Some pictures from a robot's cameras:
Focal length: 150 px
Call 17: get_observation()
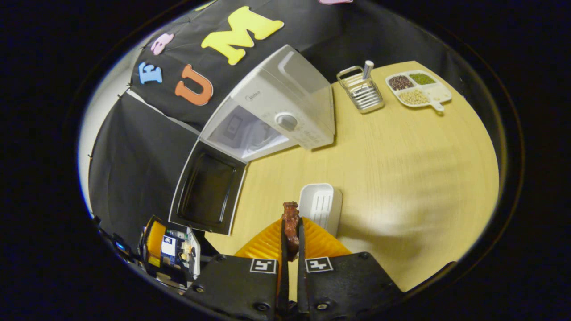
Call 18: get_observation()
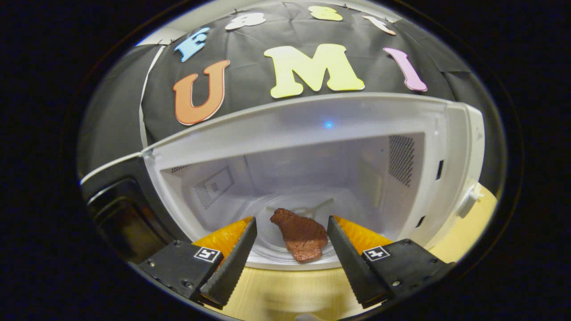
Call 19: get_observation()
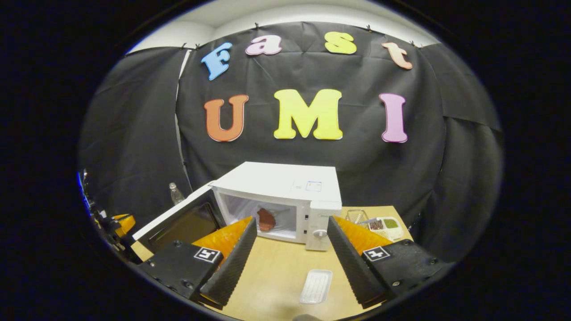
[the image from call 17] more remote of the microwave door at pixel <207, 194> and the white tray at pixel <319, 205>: the microwave door
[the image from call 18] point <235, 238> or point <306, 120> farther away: point <235, 238>
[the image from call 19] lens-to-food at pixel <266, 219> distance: 0.538 m
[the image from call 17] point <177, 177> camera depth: 0.892 m
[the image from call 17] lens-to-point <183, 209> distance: 0.362 m
